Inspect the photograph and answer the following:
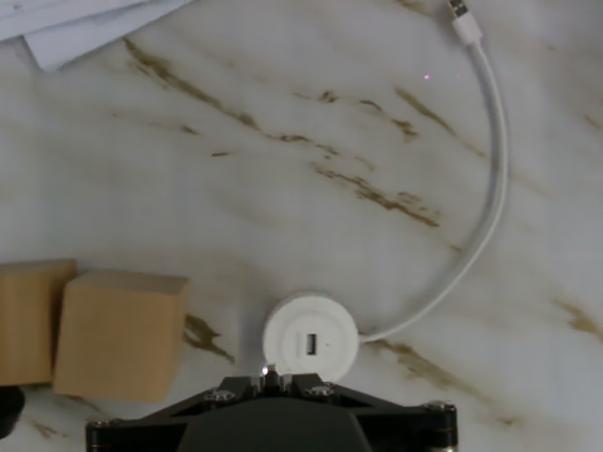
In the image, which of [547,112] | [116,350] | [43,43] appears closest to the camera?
[116,350]

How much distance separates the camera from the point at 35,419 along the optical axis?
0.34m

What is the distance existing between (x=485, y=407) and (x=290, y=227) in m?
0.17

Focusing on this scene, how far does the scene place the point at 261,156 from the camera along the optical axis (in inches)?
13.50

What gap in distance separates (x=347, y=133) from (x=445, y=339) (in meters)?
0.14

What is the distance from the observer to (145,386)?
288 millimetres

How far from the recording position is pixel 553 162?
36.0cm

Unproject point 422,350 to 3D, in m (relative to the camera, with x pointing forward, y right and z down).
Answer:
(0.360, 0.076, 0.079)

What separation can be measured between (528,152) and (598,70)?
0.07 metres

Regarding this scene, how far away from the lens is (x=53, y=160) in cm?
33.1

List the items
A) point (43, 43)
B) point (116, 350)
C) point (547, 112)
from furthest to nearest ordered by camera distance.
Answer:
point (547, 112), point (43, 43), point (116, 350)

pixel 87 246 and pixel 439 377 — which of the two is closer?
pixel 87 246

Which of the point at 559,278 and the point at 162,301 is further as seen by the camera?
the point at 559,278

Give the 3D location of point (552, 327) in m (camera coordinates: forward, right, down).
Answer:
(0.368, 0.159, 0.064)

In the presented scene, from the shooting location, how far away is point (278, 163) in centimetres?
34.4

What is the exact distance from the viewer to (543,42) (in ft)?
1.16

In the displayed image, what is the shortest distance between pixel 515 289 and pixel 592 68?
143mm

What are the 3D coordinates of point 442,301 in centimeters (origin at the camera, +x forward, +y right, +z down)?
(35.9, 8.8, 4.8)

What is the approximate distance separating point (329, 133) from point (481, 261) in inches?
4.89

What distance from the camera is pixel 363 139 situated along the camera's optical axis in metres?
0.35

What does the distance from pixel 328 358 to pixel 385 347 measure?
0.143 feet

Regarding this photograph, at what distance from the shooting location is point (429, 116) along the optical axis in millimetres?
350

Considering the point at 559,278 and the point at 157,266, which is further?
the point at 559,278
